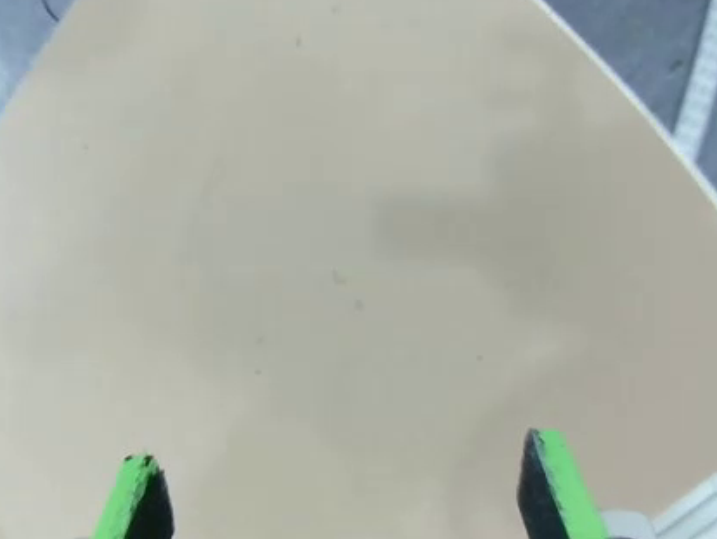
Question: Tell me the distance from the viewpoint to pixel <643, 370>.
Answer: 36.5 centimeters

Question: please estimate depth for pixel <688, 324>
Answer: 35.4 centimeters

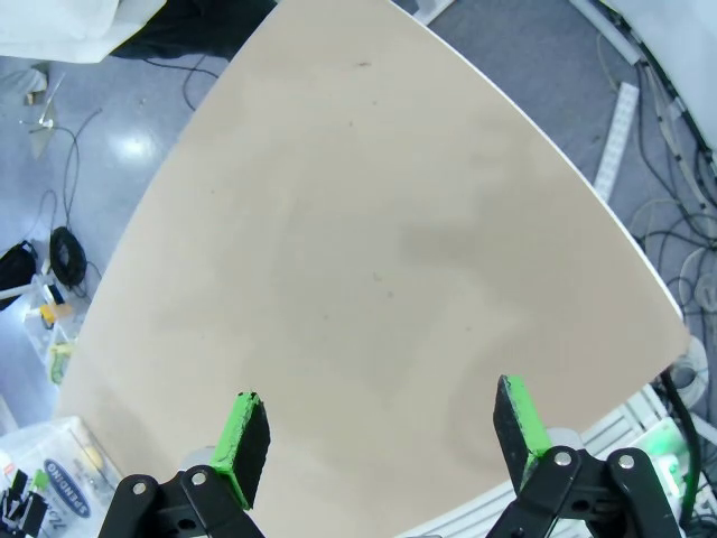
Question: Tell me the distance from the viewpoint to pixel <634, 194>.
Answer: 120.6 centimeters

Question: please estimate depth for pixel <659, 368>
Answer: 32.4 centimeters

